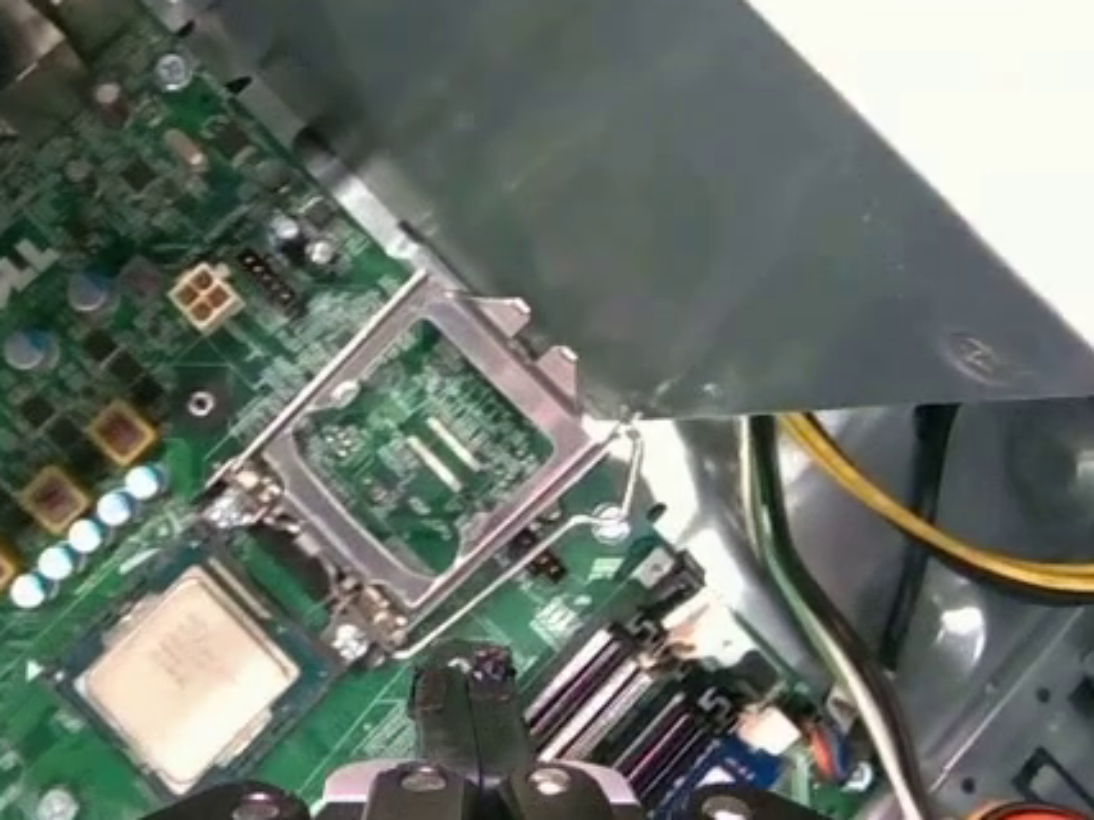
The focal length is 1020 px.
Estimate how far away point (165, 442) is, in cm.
20.7
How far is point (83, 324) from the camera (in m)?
0.209
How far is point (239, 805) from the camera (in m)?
0.101
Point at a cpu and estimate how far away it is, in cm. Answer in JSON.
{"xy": [183, 667], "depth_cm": 19.6}
